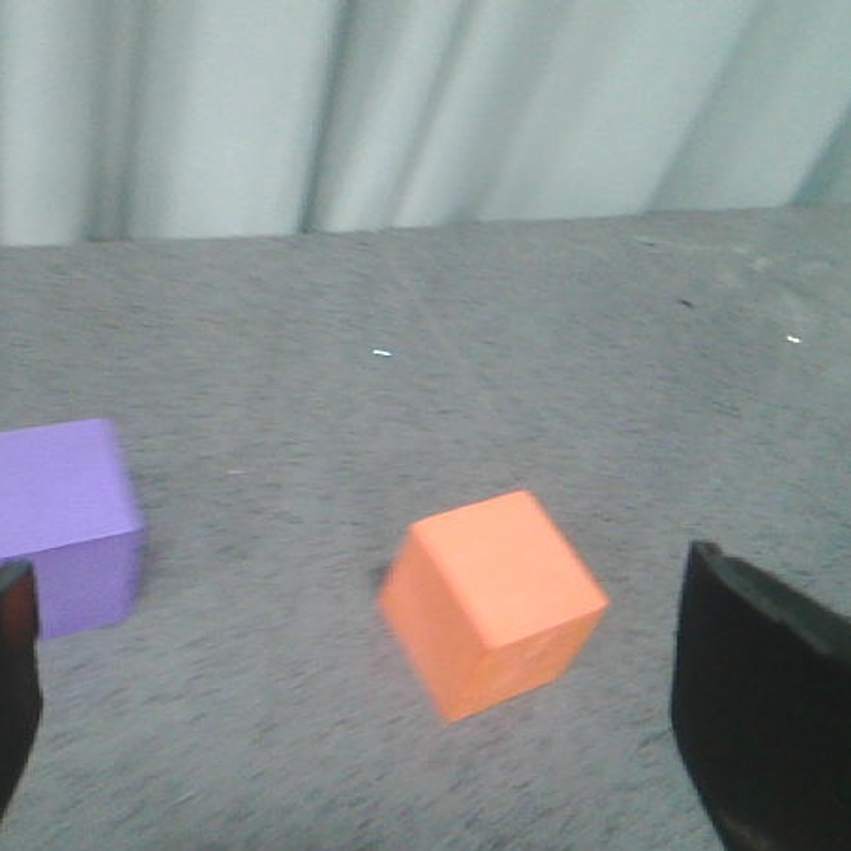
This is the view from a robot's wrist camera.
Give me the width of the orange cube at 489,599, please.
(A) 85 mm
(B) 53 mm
(A) 85 mm
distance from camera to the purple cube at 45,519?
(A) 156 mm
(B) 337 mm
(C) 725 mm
(B) 337 mm
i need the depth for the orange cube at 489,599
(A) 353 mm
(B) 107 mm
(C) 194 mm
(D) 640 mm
(A) 353 mm
